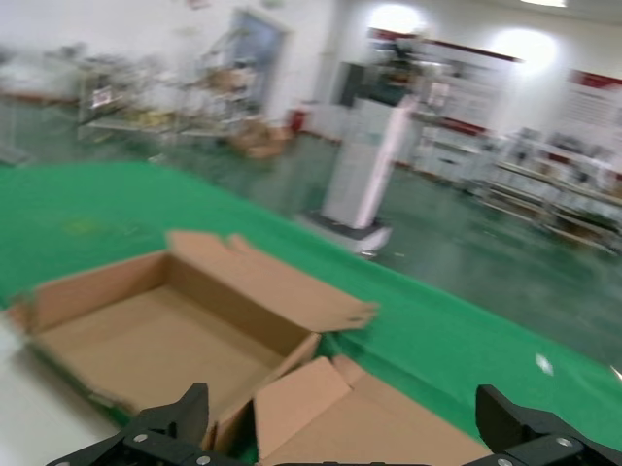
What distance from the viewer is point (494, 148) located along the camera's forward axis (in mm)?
5556

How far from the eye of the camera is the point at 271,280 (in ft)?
1.97

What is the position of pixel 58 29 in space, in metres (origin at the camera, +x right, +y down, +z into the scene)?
(-2.660, -2.155, 3.937)

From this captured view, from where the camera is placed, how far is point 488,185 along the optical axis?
18.649 feet

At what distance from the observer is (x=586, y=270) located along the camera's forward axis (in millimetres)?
4211

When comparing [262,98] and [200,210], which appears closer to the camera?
[200,210]

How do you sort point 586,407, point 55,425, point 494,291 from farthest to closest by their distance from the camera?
point 494,291
point 586,407
point 55,425

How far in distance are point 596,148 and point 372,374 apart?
20.272 ft

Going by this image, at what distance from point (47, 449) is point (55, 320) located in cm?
14.3

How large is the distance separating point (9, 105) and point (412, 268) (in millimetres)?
4420

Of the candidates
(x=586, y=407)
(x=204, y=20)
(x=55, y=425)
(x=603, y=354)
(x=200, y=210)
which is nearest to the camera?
(x=55, y=425)

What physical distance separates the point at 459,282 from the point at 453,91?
12.336 ft

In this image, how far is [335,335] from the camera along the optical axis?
1.741 ft

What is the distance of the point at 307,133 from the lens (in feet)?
20.20

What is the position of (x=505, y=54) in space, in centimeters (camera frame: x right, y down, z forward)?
(271.0, -254.1, 529.8)

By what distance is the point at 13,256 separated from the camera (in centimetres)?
49.8

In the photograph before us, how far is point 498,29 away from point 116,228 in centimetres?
617.9

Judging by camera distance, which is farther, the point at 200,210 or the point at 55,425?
the point at 200,210

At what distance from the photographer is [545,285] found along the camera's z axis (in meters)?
3.42

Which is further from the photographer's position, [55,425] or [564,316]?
[564,316]

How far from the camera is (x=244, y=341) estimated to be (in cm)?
47.4

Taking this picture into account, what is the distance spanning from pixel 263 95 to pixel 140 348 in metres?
5.81

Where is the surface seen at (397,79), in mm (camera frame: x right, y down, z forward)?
(537, -1000, 2425)
